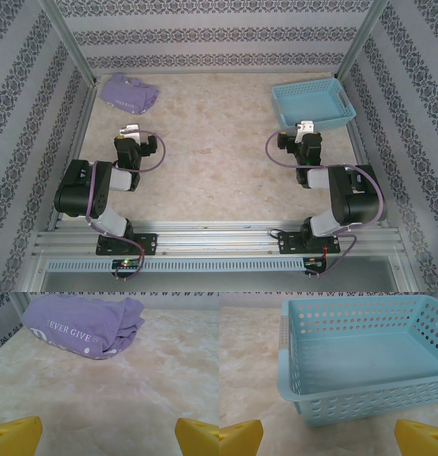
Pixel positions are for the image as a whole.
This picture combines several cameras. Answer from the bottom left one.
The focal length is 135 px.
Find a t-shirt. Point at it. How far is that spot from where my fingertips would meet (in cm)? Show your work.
Where the fingertips would meet: at (108, 424), depth ≈ 9.4 cm
T-shirt: at (82, 324), depth ≈ 23.2 cm
Forward = object depth − fingertip depth = 23.2 − 9.4 = 13.8 cm
Right of the fingertips ≈ -4.4 cm
Down from the fingertips ≈ -12.2 cm
Straight-line distance = √(forward² + right² + down²) = √(13.8² + (-4.4)² + (-12.2)²) = 18.9 cm
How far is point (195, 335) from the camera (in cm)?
29.2
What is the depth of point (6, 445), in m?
0.064
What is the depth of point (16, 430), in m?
0.070
